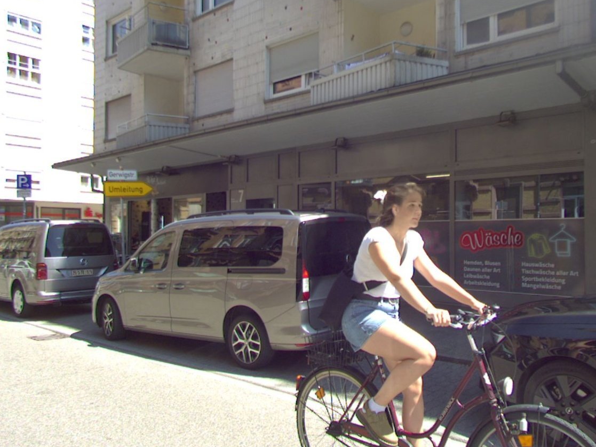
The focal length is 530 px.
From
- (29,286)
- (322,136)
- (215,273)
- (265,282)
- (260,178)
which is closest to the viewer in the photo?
(265,282)

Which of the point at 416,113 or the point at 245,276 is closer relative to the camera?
the point at 245,276

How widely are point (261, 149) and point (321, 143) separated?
1.73 metres

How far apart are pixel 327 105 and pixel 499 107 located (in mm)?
2909

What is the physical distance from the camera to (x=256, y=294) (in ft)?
19.7

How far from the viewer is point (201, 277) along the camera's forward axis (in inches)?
259

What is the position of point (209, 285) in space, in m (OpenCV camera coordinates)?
(-1.06, 0.73, 6.48)

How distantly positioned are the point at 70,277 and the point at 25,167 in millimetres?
22711

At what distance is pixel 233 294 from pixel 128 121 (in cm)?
1282

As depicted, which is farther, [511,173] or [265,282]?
[511,173]

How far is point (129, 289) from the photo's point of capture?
7607 mm

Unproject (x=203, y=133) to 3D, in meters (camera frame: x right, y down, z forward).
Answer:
(-2.08, -1.93, 11.82)

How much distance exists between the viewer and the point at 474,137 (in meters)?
9.59

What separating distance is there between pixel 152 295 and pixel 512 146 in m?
6.38

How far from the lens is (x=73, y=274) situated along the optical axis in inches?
392

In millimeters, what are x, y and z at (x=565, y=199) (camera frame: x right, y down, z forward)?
(7515, -649, 14695)

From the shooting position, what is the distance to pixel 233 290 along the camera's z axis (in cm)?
619

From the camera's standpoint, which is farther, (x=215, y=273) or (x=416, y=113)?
(x=416, y=113)

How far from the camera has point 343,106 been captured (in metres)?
9.29

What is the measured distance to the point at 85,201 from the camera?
3190 centimetres

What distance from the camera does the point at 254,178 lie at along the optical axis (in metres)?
13.7

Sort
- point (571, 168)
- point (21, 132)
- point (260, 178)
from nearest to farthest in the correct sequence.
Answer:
1. point (571, 168)
2. point (260, 178)
3. point (21, 132)

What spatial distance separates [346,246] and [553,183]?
45.2 ft
